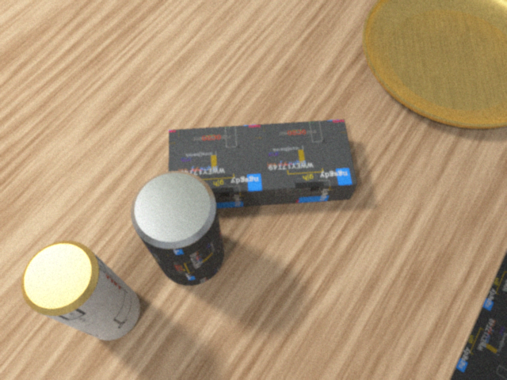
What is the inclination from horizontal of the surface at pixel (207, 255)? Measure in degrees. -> 90
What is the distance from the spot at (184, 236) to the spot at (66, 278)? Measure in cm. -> 9
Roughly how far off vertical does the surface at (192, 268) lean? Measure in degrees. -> 0
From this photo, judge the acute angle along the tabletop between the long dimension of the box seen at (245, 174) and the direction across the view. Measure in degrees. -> 4
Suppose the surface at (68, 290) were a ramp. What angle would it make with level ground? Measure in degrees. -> 0
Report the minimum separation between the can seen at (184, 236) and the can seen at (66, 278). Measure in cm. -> 3
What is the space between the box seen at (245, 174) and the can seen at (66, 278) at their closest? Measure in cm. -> 9
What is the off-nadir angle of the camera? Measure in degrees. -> 26
